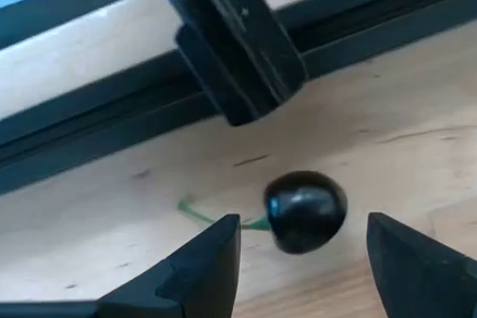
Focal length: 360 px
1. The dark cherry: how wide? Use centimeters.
2.4 cm or so.
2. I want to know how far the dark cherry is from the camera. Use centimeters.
It's about 10.2 cm away.
